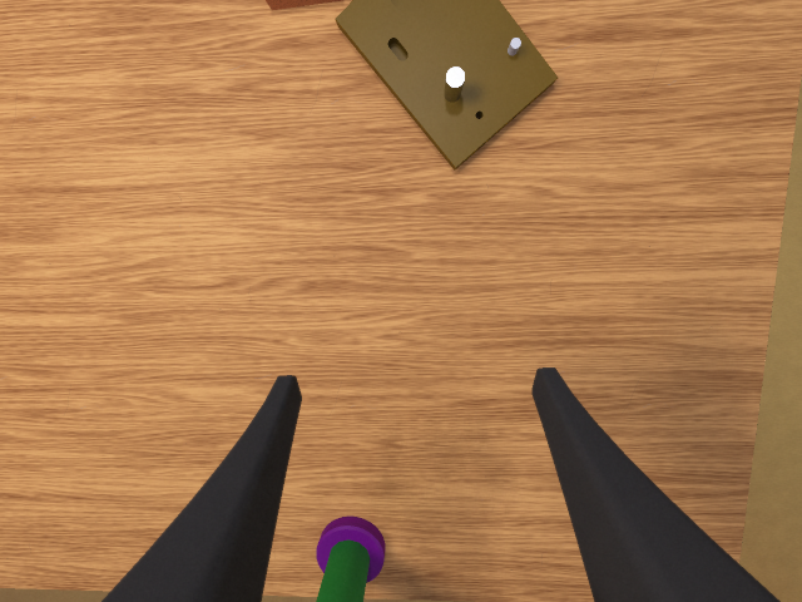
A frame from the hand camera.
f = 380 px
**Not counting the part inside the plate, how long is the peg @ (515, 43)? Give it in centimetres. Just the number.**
1.5

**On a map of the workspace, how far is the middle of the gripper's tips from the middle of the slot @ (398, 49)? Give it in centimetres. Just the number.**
24.4

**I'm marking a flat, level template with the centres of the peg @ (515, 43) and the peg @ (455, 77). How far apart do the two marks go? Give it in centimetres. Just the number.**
7.2

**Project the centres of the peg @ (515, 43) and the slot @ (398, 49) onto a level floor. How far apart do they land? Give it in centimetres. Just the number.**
11.8

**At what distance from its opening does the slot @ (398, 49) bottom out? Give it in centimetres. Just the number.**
1.2

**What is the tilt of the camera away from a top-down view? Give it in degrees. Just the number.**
10

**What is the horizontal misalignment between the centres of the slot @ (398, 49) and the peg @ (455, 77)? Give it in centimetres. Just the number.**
7.2

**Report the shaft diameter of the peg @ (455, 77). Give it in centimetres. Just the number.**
1.8

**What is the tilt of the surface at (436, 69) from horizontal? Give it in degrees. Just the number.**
0

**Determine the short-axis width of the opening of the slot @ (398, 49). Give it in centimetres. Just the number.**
1.1

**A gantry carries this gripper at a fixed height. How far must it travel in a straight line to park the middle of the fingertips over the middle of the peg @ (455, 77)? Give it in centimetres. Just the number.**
20.2

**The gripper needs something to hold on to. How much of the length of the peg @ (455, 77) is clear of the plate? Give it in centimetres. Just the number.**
4.1

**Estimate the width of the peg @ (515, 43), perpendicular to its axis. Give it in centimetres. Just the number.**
1.0

